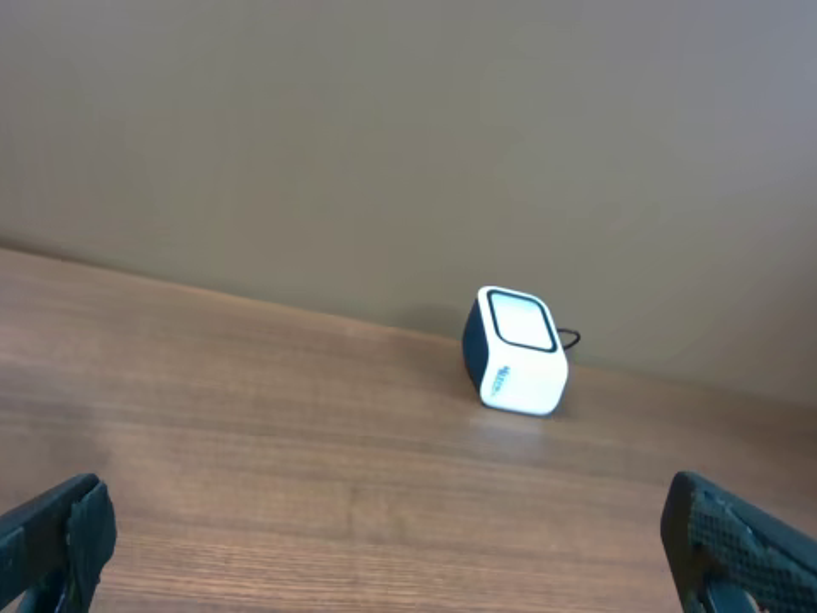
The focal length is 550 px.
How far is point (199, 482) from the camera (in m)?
0.363
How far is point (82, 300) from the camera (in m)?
0.521
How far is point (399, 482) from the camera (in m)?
0.418
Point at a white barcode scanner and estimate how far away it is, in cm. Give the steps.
Position in the image: (514, 355)
Opposite edges: (464, 337), (568, 367)
Span in pixels = √((568 − 464)² + (367 − 337)²) = 108 px
Actual span ≈ 11.3 cm
Distance = focal length × actual span ÷ span in pixels = 550 × 11.3 ÷ 108 = 57.5 cm
